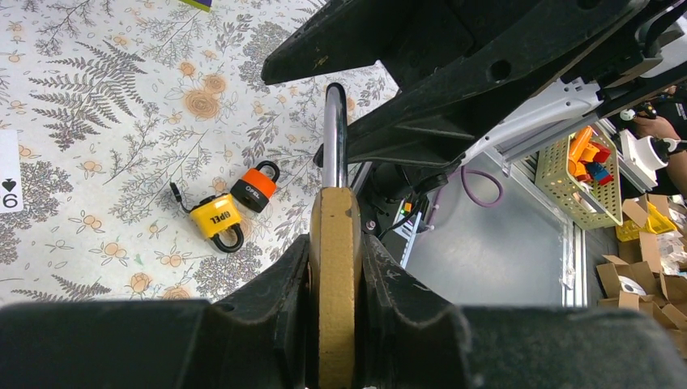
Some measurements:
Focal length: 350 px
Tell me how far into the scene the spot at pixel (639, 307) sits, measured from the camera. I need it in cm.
220 cm
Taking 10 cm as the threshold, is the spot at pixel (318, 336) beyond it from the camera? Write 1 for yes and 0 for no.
0
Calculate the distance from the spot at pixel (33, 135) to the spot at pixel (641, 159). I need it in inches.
59 in
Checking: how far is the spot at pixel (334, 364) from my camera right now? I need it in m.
0.08 m
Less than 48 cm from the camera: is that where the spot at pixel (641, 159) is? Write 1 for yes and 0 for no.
0
